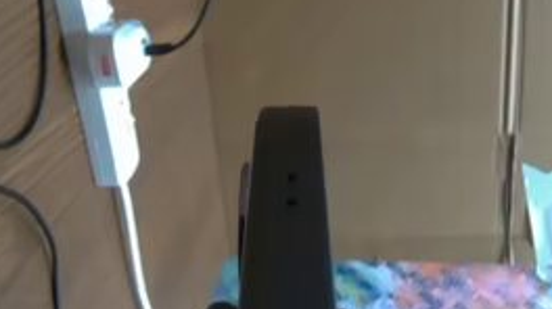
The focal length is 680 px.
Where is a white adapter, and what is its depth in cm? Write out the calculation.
Location: (105, 42)
Edges: (71, 78), (149, 63)
Size in pixels = sqrt((149 - 71)^2 + (78 - 63)^2) = 79 px
True size: about 6.7 cm
Distance from the camera = focal length * true size / size in pixels = 680 * 6.7 / 79 = 57.7 cm
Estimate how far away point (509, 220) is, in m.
1.039
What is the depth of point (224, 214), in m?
1.050
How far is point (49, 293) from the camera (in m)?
0.535
